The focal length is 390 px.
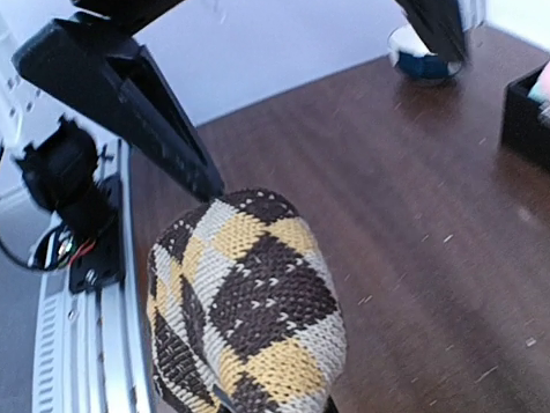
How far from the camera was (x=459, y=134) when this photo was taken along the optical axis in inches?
16.71

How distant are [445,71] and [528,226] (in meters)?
0.26

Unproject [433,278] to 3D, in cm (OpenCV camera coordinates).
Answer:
(13.2, 6.1, 30.6)

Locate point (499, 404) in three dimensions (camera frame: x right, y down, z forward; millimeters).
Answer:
(155, 139, 218)

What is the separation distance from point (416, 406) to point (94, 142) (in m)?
0.40

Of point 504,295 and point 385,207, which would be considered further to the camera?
point 385,207

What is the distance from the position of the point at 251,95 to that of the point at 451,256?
446mm

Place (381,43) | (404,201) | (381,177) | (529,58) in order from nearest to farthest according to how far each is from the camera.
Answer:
(404,201), (381,177), (529,58), (381,43)

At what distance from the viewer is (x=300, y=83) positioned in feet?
2.16

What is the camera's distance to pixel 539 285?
0.27 m

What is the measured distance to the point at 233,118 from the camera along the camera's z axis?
573mm

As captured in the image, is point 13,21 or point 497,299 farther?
point 13,21

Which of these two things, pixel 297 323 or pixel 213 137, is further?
pixel 213 137

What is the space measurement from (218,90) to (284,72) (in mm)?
116

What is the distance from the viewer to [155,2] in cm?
12.5

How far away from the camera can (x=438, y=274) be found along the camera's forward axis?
307 mm

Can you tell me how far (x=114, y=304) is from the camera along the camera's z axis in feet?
1.20

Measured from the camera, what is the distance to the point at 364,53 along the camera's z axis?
656mm

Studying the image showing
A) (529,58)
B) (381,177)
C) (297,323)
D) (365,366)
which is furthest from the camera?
(529,58)

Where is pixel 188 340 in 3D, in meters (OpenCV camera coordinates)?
(-0.025, 0.040, 0.110)

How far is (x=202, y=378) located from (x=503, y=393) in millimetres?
226

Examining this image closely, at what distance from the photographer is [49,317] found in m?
0.37

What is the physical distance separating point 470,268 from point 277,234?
0.883ft
